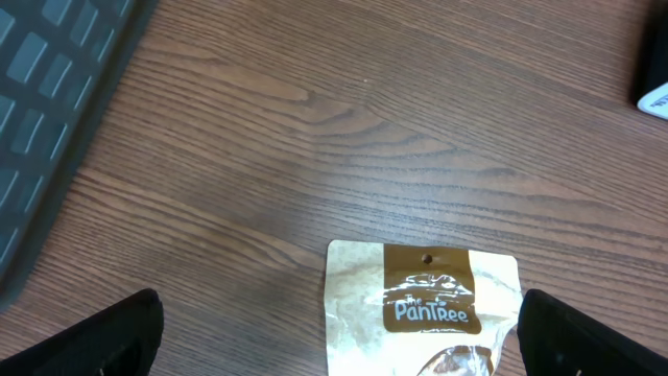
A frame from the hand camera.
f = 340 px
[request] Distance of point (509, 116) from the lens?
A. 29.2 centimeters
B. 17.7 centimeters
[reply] A. 29.2 centimeters
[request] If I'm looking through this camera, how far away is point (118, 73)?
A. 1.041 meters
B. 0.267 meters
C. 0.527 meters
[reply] B. 0.267 meters
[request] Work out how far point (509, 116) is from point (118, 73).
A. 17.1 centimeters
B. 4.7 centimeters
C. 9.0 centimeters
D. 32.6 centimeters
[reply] D. 32.6 centimeters
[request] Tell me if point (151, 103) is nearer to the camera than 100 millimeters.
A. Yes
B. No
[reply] B. No
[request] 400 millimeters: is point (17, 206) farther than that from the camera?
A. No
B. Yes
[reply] A. No
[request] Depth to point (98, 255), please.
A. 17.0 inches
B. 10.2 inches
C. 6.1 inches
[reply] B. 10.2 inches
